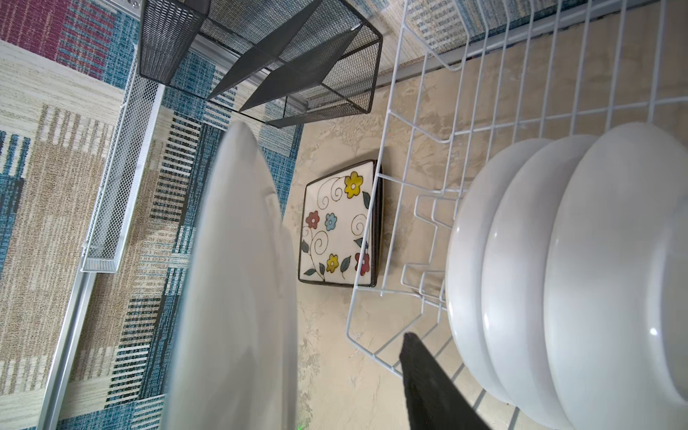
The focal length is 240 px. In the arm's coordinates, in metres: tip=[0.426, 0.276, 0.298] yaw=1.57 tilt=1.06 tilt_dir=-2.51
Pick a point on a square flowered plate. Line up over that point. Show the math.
Square flowered plate: pixel (338, 202)
Where the gripper would land: (341, 350)
Offset right in the image ≈ -0.269 m
Offset up in the image ≈ 0.193 m
Image right, in the arm's axes = (cos(yaw), sin(yaw)) = (cos(1.57), sin(1.57)) = (0.001, 1.000)
Image up, in the arm's axes = (-sin(yaw), cos(yaw)) = (-1.000, 0.001)
Move = offset right × image right + offset up × image up = -0.269 × (0.001, 1.000) + 0.193 × (-1.000, 0.001) = (-0.193, -0.269) m
New position = tip + move = (0.426, 0.276) + (-0.193, -0.269) = (0.233, 0.007) m
Distance to move = √((-0.193)² + (-0.269)²) = 0.331 m
Lined up to begin with (within 0.02 m)? 0.331 ≥ 0.02, so no
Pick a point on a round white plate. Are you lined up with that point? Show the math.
Round white plate: pixel (471, 224)
Where the gripper would land: (341, 350)
Offset right in the image ≈ 0.022 m
Offset up in the image ≈ 0.063 m
Image right, in the arm's axes = (cos(yaw), sin(yaw)) = (cos(1.57), sin(1.57)) = (0.001, 1.000)
Image up, in the arm's axes = (-sin(yaw), cos(yaw)) = (-1.000, 0.001)
Move = offset right × image right + offset up × image up = 0.022 × (0.001, 1.000) + 0.063 × (-1.000, 0.001) = (-0.063, 0.022) m
New position = tip + move = (0.426, 0.276) + (-0.063, 0.022) = (0.363, 0.298) m
Distance to move = √((-0.063)² + 0.022²) = 0.067 m
Lined up (within 0.02 m)? 0.067 ≥ 0.02, so no
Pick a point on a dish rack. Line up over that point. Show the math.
Dish rack: pixel (419, 287)
Where the gripper would land: (341, 350)
Offset right in the image ≈ -0.122 m, ignoring height (the point only appears right of the landing spot because of the viewpoint)
Offset up in the image ≈ 0.034 m
Image right, in the arm's axes = (cos(yaw), sin(yaw)) = (cos(1.57), sin(1.57)) = (0.001, 1.000)
Image up, in the arm's axes = (-sin(yaw), cos(yaw)) = (-1.000, 0.001)
Move = offset right × image right + offset up × image up = -0.122 × (0.001, 1.000) + 0.034 × (-1.000, 0.001) = (-0.034, -0.122) m
New position = tip + move = (0.426, 0.276) + (-0.034, -0.122) = (0.392, 0.154) m
Distance to move = √((-0.034)² + (-0.122)²) = 0.127 m
Lined up to begin with (within 0.02 m)? 0.127 ≥ 0.02, so no
